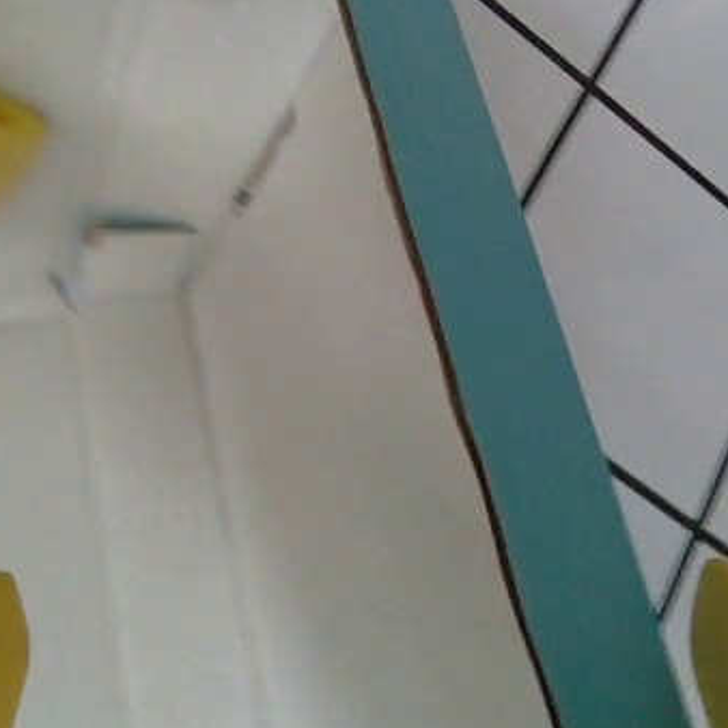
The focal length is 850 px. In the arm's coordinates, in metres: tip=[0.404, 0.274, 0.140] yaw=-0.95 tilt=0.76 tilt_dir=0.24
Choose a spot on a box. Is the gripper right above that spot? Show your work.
Box: pixel (242, 390)
Spot straight below the gripper: (185, 551)
Error right in the image ~ 0.011 m
Error up in the image ~ 0.038 m
Image right, in the arm's axes = (cos(yaw), sin(yaw)) = (cos(-0.95), sin(-0.95)) = (0.582, -0.813)
Image up, in the arm's axes = (-sin(yaw), cos(yaw)) = (0.813, 0.582)
Move = error right * image right + error up * image up = 0.011 * (0.582, -0.813) + 0.038 * (0.813, 0.582) = (0.037, 0.013) m
New position = tip + move = (0.404, 0.274) + (0.037, 0.013) = (0.441, 0.287) m
Length of the move = sqrt(0.037**2 + 0.013**2) = 0.039 m
Lined up (within 0.02 m)? 0.039 >= 0.02, so no
